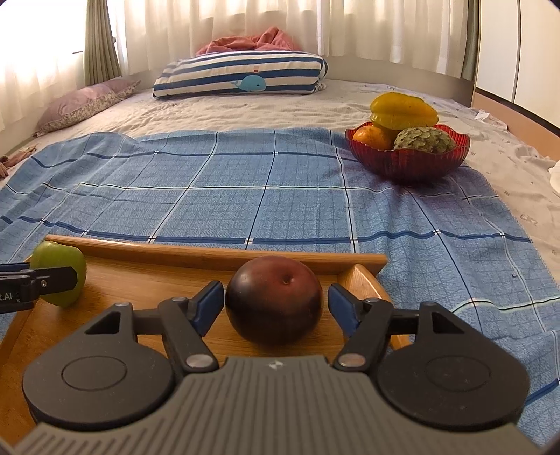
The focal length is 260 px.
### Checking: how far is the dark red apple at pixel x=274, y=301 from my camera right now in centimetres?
Roughly 13.1 centimetres.

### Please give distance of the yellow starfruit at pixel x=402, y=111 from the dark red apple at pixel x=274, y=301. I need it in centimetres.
Roughly 37.4 centimetres.

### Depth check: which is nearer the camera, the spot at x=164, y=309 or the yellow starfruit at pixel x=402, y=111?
The spot at x=164, y=309.

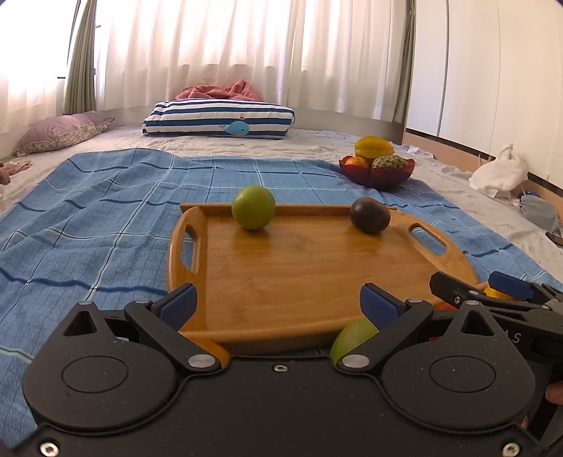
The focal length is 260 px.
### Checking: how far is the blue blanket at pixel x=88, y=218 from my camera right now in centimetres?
Roughly 32.6 centimetres.

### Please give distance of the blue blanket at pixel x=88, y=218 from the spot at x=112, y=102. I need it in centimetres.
Roughly 154.2 centimetres.

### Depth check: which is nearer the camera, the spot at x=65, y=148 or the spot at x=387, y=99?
The spot at x=65, y=148.

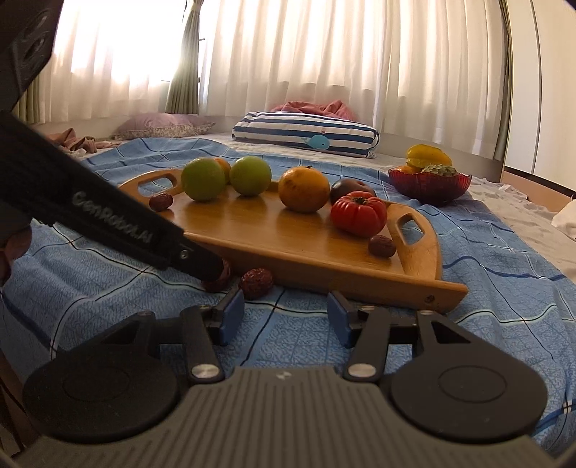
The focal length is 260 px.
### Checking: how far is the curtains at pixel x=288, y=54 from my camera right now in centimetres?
Roughly 154.9 centimetres.

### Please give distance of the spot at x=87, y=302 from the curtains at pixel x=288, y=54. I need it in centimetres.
Roughly 188.8 centimetres.

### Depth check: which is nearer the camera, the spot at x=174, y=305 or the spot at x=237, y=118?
The spot at x=174, y=305.

